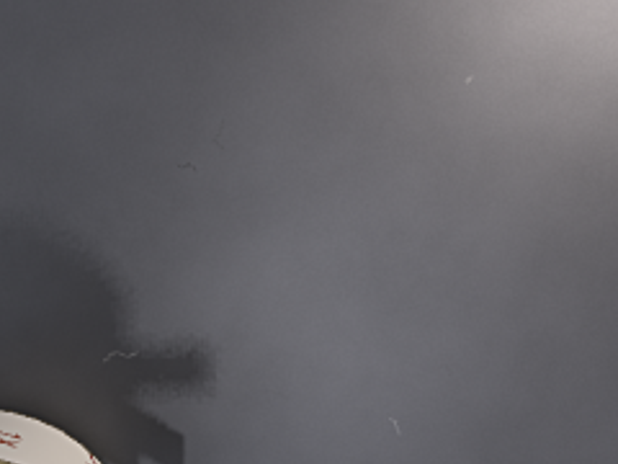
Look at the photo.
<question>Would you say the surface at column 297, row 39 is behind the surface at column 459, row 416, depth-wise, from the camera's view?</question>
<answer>Nope.</answer>
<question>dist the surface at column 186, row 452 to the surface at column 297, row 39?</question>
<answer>11.8 cm.</answer>
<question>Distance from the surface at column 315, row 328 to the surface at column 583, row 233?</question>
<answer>7.8 cm.</answer>
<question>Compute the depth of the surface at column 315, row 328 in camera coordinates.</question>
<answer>17.6 cm.</answer>
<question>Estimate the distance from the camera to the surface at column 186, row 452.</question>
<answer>17.1 cm.</answer>
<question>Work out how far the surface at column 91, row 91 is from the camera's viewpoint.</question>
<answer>15.3 cm.</answer>
